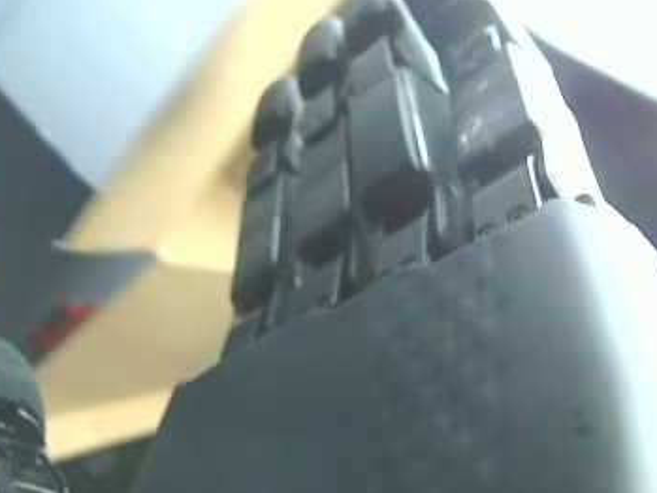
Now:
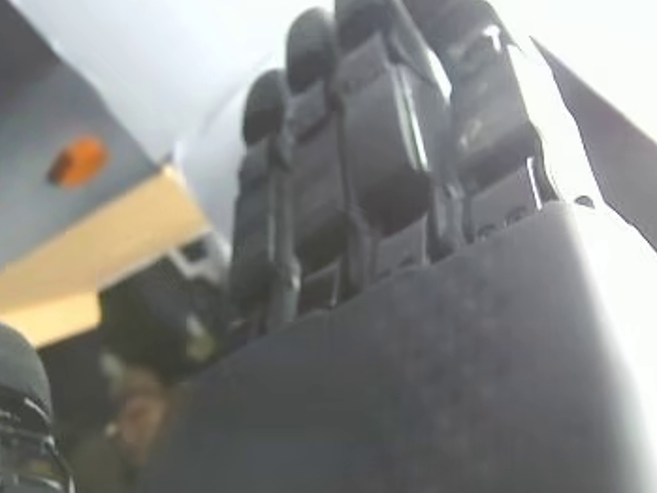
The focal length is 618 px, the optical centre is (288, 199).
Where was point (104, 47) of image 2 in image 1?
[101, 156]
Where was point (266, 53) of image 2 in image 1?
[216, 133]
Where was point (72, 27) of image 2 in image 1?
[80, 145]
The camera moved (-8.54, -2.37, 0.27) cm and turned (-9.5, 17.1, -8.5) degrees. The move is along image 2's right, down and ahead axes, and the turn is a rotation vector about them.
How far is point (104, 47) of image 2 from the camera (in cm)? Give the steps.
Match in image 1: (101, 156)
Lens distortion: small
Without the rotation = (101, 156) rotated by (9.5, -17.1, 8.5) degrees = (-119, -13)
Shift in x = -119 − 104 = -223 px
Pixels from centre = -119 − 288 = -407 px
Depth = (focal length × move right − pixels from centre × move ahead) / shift = (618 × (-8.54) − (-407) × 0.27) / (-223) = (-5277.72 − (-109.89)) / (-223) = -5167.83 / (-223) = 23.2 cm
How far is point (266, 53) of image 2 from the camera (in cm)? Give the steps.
Match in image 1: (216, 133)
Lens distortion: small
Without the rotation = (216, 133) rotated by (9.5, -17.1, 8.5) degrees = (31, -10)
Shift in x = 31 − 266 = -235 px
Pixels from centre = 31 − 288 = -257 px
Depth = (focal length × move right − pixels from centre × move ahead) / shift = (618 × (-8.54) − (-257) × 0.27) / (-235) = (-5277.72 − (-69.39)) / (-235) = -5208.33 / (-235) = 22.2 cm
